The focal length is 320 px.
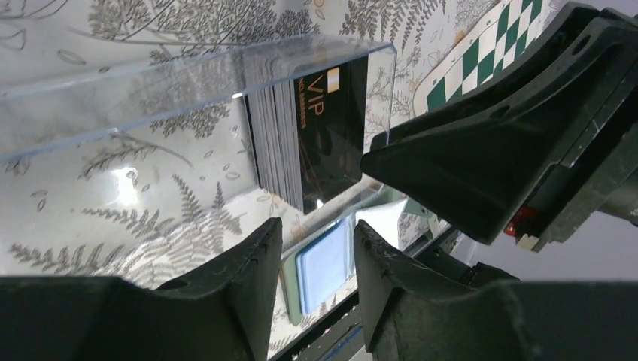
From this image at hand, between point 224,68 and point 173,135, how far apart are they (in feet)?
0.149

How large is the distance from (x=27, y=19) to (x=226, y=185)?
11.6 centimetres

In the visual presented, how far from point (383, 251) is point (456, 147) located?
8.0cm

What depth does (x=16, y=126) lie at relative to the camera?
0.403 feet

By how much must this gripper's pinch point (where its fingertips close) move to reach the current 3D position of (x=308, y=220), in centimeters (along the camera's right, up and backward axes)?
(-0.8, -1.3, -13.0)

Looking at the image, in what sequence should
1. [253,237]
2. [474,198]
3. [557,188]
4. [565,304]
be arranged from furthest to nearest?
[474,198] → [557,188] → [253,237] → [565,304]

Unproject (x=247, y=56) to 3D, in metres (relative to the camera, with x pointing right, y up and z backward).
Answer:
(-0.037, 0.065, -0.164)

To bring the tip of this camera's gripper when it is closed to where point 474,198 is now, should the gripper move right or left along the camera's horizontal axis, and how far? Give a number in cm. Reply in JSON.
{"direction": "right", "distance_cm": 8.0}

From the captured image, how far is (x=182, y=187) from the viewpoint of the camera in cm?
18.3

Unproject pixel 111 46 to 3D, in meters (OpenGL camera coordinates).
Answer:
(-0.087, 0.058, -0.134)

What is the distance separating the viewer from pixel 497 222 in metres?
0.156

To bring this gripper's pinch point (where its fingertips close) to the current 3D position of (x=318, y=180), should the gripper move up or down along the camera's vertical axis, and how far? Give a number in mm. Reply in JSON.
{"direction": "up", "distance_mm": 21}

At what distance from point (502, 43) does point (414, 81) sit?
0.202 m

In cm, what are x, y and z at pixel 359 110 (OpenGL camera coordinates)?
(2.2, 4.3, -18.7)

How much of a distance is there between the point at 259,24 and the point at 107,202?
0.121 m

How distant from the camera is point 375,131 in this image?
0.297m

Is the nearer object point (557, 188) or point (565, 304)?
point (565, 304)

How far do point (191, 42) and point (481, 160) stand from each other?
14.9 cm

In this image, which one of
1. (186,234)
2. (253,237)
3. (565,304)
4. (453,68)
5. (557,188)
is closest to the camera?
(565,304)

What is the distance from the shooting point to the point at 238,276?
0.080 metres

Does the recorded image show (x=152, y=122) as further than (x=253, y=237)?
Yes

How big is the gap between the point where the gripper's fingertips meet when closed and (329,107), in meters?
0.063

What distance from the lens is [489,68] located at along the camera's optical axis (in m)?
0.420

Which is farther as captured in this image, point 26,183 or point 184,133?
point 184,133

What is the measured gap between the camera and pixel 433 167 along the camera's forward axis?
0.548 feet

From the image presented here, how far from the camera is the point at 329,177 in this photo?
0.194m

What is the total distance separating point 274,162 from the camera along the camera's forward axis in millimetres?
189
